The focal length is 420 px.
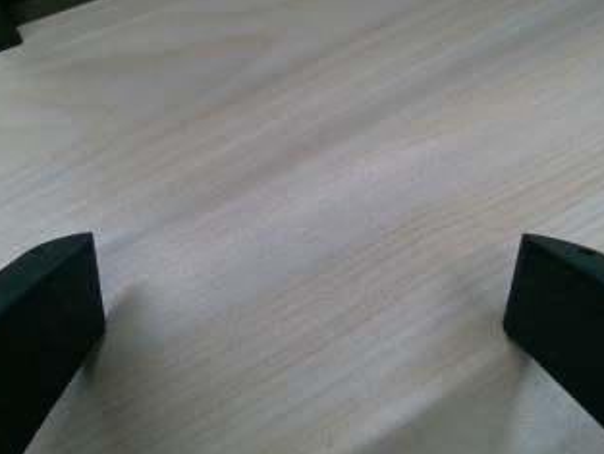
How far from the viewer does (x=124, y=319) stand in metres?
0.142

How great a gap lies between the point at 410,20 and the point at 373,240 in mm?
132

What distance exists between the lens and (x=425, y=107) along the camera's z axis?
0.196m

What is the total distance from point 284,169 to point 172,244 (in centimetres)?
5.6

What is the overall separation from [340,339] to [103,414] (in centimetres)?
8.0

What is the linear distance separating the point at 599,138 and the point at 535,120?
0.027m

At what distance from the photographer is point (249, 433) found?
130 millimetres

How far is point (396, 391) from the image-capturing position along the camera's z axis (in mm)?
139

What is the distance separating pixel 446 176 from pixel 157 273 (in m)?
0.123

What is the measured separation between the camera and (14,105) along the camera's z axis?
0.183m

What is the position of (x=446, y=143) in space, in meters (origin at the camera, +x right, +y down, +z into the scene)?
(0.062, -0.036, 0.188)

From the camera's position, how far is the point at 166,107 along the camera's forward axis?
0.187 metres

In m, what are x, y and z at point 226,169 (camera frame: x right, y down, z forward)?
(-0.032, -0.024, 0.174)

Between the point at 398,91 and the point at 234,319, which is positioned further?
the point at 398,91

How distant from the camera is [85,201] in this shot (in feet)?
0.533

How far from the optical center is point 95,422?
0.119m

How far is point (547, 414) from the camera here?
0.139m

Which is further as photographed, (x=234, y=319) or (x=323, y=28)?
(x=323, y=28)

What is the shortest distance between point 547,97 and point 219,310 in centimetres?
17.8

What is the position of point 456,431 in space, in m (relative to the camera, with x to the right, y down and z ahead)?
(0.048, 0.064, 0.135)

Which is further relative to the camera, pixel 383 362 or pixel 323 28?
pixel 323 28
